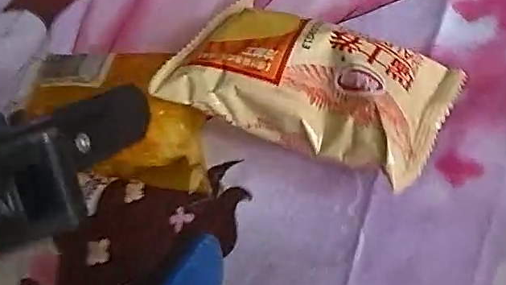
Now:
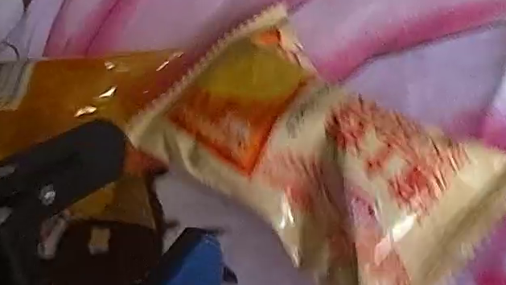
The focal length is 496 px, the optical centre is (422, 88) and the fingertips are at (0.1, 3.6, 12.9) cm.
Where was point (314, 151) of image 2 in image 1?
[323, 58]
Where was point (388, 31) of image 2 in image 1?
[350, 2]
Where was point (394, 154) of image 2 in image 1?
[384, 54]
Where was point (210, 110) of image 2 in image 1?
[230, 50]
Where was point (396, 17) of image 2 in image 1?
out of view
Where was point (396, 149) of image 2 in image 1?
[384, 51]
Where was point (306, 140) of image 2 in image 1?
[317, 50]
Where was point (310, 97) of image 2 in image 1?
[314, 27]
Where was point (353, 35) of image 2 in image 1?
[325, 7]
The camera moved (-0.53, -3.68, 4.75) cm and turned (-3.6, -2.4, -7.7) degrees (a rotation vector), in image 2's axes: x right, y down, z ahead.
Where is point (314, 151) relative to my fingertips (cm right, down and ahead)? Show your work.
Match in image 1: (323, 58)
Lens distortion: small
Without the rotation = (323, 58) rotated by (3.6, 2.4, 7.7) degrees = (351, 15)
Shift in y = 15 - 151 = -136 px
Pixels from centre = 15 - 88 = -73 px
Depth = (focal length · move down - pixels from centre · move ahead) / shift = (496 · (-3.68) - (-73) · 4.75) / (-136) = (-1825.28 - (-346.75)) / (-136) = -1478.53 / (-136) = 10.9 cm
Right of the camera = (x - centre x) · depth / focal length = (314 - 422) · 10.9 / 496 = -2.4 cm
Down from the camera = (y - centre y) · depth / focal length = (151 - 88) · 10.9 / 496 = 1.4 cm
Offset = (right, down, depth) - fingertips = (-2.4, 1.4, 10.9) - (0.1, 3.6, 12.9) = (-2.5, -2.2, -2.0) cm
If I closed now, would that point be between the fingertips? no
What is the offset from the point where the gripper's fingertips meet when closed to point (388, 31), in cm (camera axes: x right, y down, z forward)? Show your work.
Match in image 1: (350, 2)
Lens distortion: small
Without the rotation = (350, 2) rotated by (3.6, 2.4, 7.7) degrees = (385, -38)
Shift in y = -38 - 31 = -69 px
Pixels from centre = -38 - 88 = -126 px
Depth = (focal length · move down - pixels from centre · move ahead) / shift = (496 · (-3.68) - (-126) · 4.75) / (-69) = (-1825.28 - (-598.5)) / (-69) = -1226.78 / (-69) = 17.8 cm
Right of the camera = (x - centre x) · depth / focal length = (388 - 422) · 17.8 / 496 = -1.2 cm
Down from the camera = (y - centre y) · depth / focal length = (31 - 88) · 17.8 / 496 = -2.0 cm
Offset = (right, down, depth) - fingertips = (-1.2, -2.0, 17.8) - (0.1, 3.6, 12.9) = (-1.3, -5.6, 4.9) cm
If I closed now, would that point be between the fingertips? no
